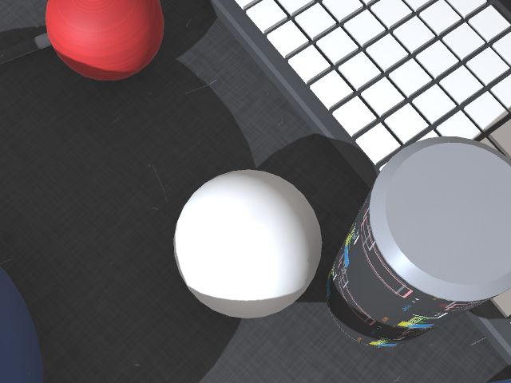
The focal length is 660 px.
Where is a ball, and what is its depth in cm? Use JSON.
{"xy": [247, 243], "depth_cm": 26.4}
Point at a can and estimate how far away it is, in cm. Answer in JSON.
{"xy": [425, 242], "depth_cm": 19.4}
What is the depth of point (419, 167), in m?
0.202
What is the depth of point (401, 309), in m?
0.223
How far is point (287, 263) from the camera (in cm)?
26.9
